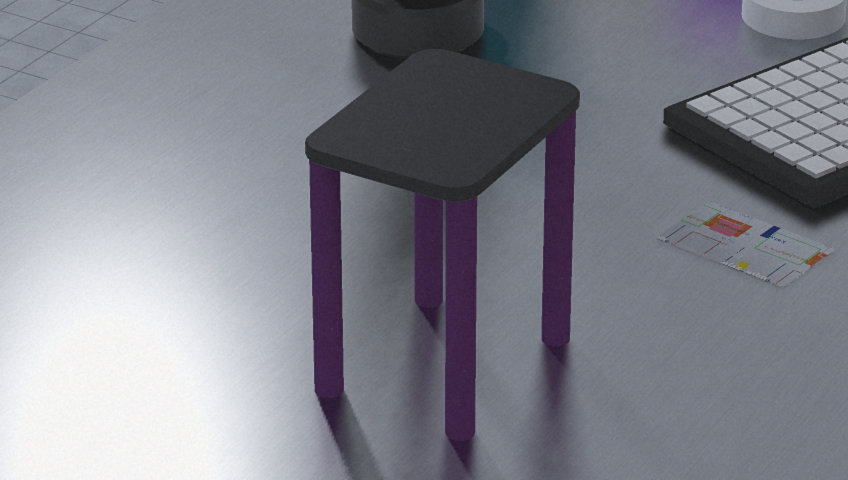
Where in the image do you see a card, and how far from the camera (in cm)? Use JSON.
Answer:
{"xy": [746, 244], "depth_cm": 173.5}

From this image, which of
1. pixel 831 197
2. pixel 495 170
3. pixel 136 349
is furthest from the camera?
pixel 831 197

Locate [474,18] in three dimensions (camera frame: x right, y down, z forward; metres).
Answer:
(0.032, -0.139, 1.937)

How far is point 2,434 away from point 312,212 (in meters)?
0.196

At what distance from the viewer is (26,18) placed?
12.439 feet

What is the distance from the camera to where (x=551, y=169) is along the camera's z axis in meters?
1.592

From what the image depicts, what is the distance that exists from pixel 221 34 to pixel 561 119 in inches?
17.95

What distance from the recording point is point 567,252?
1617mm

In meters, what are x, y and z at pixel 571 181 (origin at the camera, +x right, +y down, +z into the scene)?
(0.076, -0.030, 1.597)

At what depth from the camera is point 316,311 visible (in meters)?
1.578

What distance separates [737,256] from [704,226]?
1.45 inches

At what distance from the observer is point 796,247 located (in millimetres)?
1732

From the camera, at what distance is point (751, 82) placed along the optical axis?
6.137 feet

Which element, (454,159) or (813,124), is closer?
(454,159)

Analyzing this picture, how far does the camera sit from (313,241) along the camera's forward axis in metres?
1.558

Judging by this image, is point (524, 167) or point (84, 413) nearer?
point (84, 413)

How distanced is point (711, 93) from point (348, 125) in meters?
0.378

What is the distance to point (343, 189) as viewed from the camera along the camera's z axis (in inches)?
70.55
